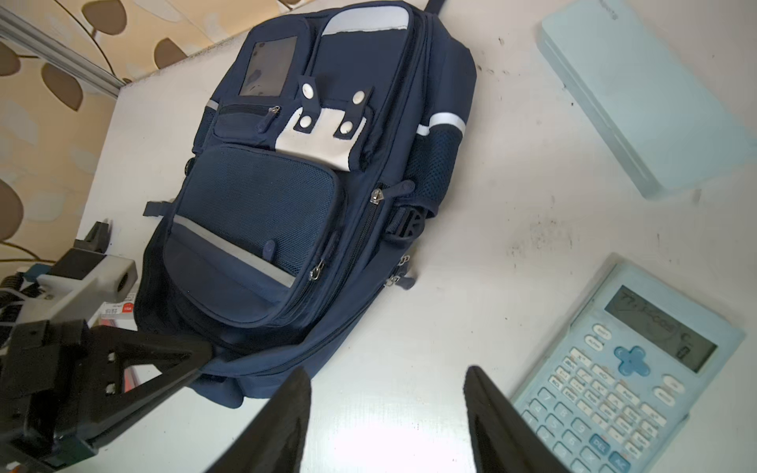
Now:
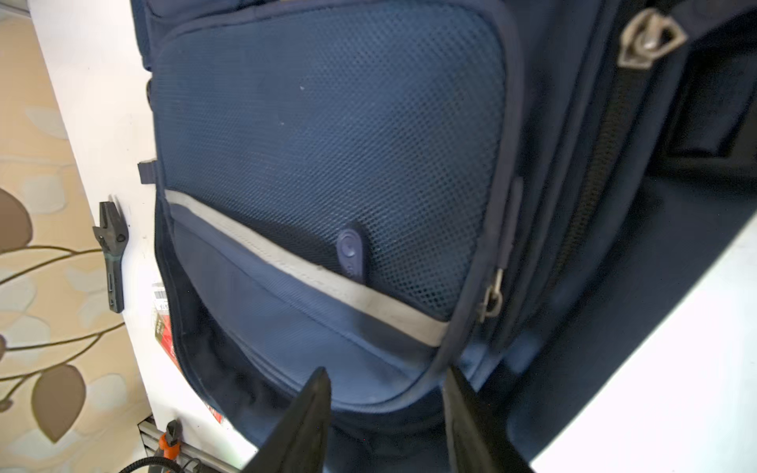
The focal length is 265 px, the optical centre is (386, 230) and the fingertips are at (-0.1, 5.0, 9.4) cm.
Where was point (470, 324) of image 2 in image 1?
[304, 282]
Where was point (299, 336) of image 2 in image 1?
[228, 290]
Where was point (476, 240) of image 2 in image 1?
[316, 249]
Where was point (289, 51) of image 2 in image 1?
[268, 169]
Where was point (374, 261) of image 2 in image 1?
[277, 254]
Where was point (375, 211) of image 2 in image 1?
[283, 235]
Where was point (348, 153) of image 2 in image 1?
[281, 211]
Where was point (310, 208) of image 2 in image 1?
[256, 232]
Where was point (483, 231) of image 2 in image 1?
[319, 246]
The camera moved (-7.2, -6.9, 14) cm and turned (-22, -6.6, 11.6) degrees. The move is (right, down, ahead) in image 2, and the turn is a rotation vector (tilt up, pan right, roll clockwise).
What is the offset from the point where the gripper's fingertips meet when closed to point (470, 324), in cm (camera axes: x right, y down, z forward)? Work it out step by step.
In image 1: (304, 282)
Lens distortion: small
Corrected for the turn = (304, 282) rotated by (22, 6.6, -11.6) degrees = (339, 192)
Parallax in y = 192 − 324 = -132 px
Pixels from centre = 192 − 230 = -38 px
Depth = (focal length × move down − pixels from centre × move ahead) / parallax = (265 × (-6.9) − (-38) × 14) / (-132) = (-1828.5 − (-532)) / (-132) = -1296.5 / (-132) = 9.8 cm
Right of the camera ≈ 3.1 cm
Down from the camera ≈ 3.3 cm
Offset = (right, down, depth) − fingertips = (3.1, 3.3, 9.8) − (-0.1, 5.0, 9.4) = (3.2, -1.7, 0.4) cm
Between the fingers? maybe
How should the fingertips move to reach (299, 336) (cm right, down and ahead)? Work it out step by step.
In image 1: (228, 290)
Lens distortion: small
Corrected for the turn = (228, 290) rotated by (22, 6.6, -11.6) degrees = (275, 212)
Parallax in y = 212 − 336 = -124 px
Pixels from centre = 212 − 230 = -18 px
Depth = (focal length × move down − pixels from centre × move ahead) / parallax = (265 × (-6.9) − (-18) × 14) / (-124) = (-1828.5 − (-252)) / (-124) = -1576.5 / (-124) = 12.7 cm
Right of the camera ≈ -4.2 cm
Down from the camera ≈ 4.8 cm
Offset = (right, down, depth) − fingertips = (-4.2, 4.8, 12.7) − (-0.1, 5.0, 9.4) = (-4.1, -0.2, 3.3) cm
Between the fingers? no
